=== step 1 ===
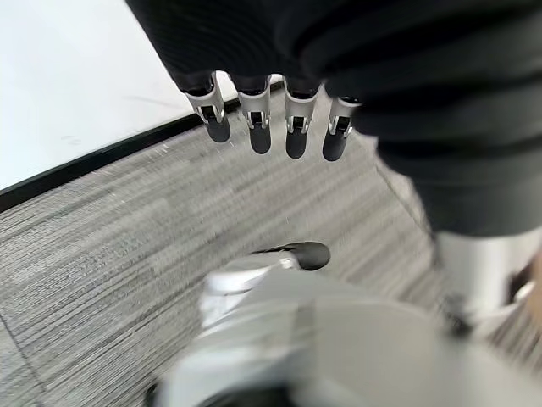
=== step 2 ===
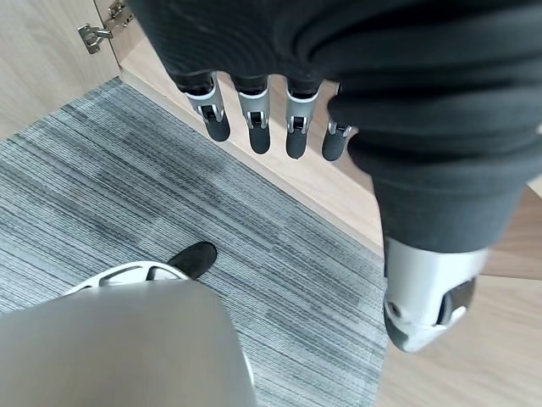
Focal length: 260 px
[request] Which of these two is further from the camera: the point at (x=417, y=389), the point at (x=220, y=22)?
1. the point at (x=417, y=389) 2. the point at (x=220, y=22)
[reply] 1
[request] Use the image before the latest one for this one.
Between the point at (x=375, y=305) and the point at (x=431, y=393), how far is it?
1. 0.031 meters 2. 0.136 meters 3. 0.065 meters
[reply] 3
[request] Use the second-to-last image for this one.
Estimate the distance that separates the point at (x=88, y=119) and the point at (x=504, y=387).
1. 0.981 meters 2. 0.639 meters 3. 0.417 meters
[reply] 2
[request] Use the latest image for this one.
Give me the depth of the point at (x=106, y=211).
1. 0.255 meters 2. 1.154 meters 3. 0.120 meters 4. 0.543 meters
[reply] 4
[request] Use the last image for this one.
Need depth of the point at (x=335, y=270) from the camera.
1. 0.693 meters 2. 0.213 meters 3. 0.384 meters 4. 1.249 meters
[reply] 1
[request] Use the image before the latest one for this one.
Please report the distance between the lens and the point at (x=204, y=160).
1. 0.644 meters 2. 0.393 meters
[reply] 1
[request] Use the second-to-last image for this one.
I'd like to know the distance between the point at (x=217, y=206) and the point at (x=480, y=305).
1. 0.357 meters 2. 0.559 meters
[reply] 2
